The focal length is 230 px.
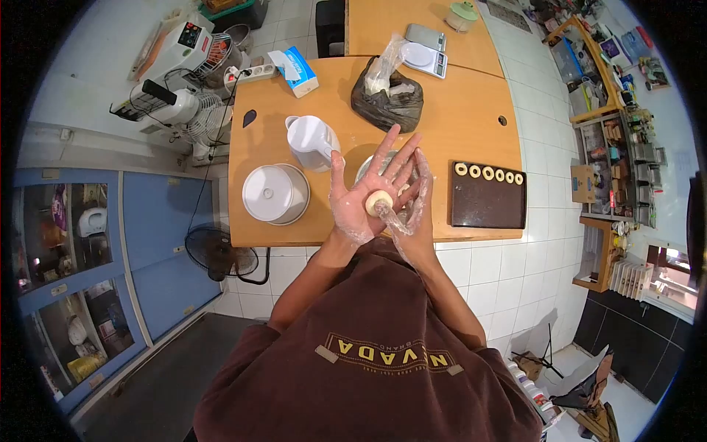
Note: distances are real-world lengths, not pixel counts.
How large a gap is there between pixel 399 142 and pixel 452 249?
1077mm

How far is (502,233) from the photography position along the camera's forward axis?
78.5 centimetres

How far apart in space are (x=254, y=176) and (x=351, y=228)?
439mm

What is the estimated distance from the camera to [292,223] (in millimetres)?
786

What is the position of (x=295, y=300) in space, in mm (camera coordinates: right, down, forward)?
(-106, 121, 365)

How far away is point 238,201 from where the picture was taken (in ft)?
2.485

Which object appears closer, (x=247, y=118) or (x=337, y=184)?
(x=337, y=184)

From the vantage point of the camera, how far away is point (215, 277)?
1211mm

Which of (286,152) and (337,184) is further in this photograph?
(286,152)

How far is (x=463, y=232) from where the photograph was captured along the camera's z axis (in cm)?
77.4

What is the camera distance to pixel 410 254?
0.311 metres

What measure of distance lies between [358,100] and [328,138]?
9.72 inches

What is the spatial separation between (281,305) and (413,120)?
0.666 m

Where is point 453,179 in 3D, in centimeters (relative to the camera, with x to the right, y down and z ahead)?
(34.5, -17.8, 75.1)

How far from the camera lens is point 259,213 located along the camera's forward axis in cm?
63.0

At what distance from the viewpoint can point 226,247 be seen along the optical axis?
3.922 ft

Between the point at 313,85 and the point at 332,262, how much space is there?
65.0 cm

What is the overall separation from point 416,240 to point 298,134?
415mm

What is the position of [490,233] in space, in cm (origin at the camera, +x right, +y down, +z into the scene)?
(52.1, 1.8, 78.3)

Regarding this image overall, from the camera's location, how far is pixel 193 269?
3.386 feet
